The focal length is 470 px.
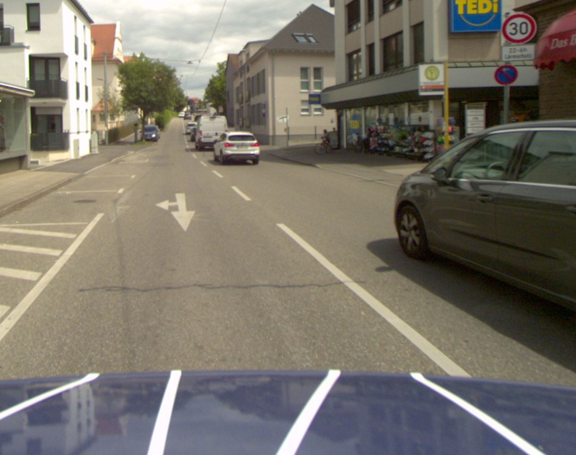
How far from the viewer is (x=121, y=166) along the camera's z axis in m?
22.7

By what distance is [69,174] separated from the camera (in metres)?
17.2

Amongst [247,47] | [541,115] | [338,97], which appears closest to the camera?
[541,115]

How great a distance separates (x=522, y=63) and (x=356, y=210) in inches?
166

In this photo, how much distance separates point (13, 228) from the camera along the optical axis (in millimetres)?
7941

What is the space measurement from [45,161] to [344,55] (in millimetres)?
19635

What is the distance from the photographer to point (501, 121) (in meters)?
21.2

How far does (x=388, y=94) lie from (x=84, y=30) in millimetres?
20213

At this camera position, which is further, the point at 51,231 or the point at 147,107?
the point at 147,107

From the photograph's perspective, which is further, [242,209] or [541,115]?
[541,115]

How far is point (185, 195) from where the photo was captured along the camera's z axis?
12.6 m

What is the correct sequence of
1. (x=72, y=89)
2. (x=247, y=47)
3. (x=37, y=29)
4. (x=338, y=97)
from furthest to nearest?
(x=247, y=47), (x=338, y=97), (x=72, y=89), (x=37, y=29)

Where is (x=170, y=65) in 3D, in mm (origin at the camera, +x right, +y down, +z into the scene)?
(-10899, -14890, 40732)

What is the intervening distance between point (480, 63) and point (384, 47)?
21.0ft

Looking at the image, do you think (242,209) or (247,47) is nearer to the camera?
(242,209)

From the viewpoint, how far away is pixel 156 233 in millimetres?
7756

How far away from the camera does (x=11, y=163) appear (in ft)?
52.5

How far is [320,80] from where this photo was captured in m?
41.8

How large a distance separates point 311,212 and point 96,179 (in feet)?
33.3

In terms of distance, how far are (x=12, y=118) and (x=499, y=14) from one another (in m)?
20.1

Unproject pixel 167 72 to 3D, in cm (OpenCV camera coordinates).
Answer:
(-1132, -1441, 4144)

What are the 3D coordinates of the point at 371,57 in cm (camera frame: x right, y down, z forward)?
(452, -951, 2677)

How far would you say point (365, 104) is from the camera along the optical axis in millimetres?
25513
